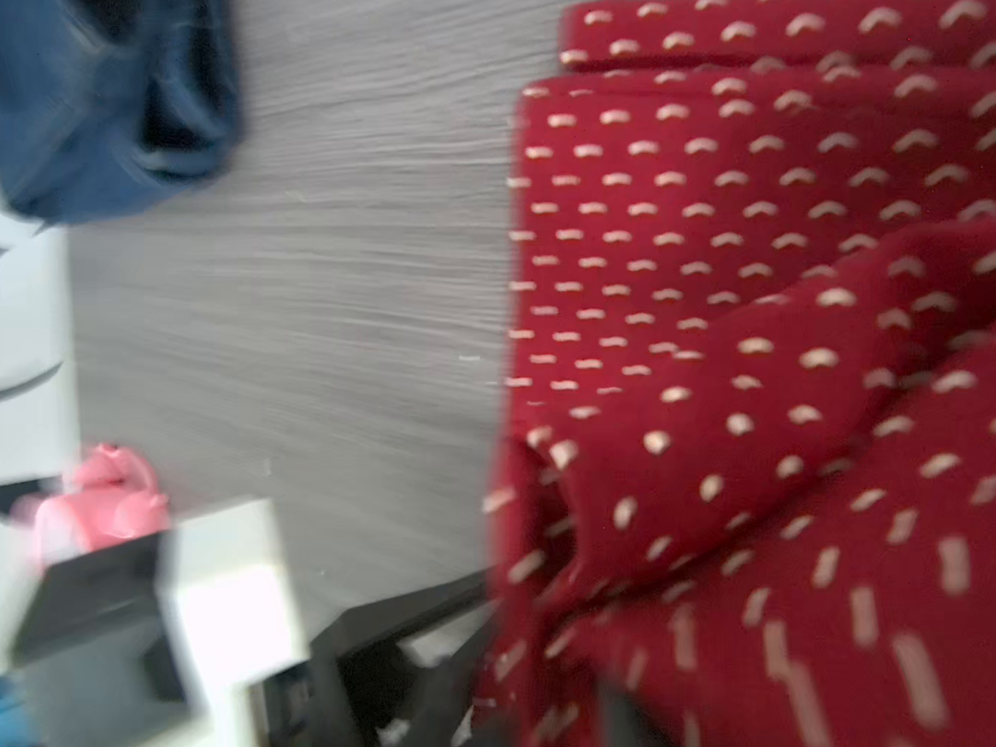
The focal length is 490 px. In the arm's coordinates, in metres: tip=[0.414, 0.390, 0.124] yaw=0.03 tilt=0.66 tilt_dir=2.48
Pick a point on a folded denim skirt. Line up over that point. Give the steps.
Folded denim skirt: at (106, 90)
Spot straight below the gripper: (672, 528)
Error right in the picture ≈ -0.252 m
Error up in the picture ≈ 0.179 m
Picture right, in the arm's axes = (cos(yaw), sin(yaw)) = (cos(0.03), sin(0.03)) = (1.000, 0.030)
Picture up, in the arm's axes = (-sin(yaw), cos(yaw)) = (-0.030, 1.000)
Move = error right × picture right + error up × picture up = -0.252 × (1.000, 0.030) + 0.179 × (-0.030, 1.000) = (-0.257, 0.171) m
Goal = tip + move = (0.414, 0.390) + (-0.257, 0.171) = (0.157, 0.561) m
Length of the move = √((-0.257)² + 0.171²) = 0.309 m
Lined up before moving (within 0.02 m)? 0.309 ≥ 0.02, so no
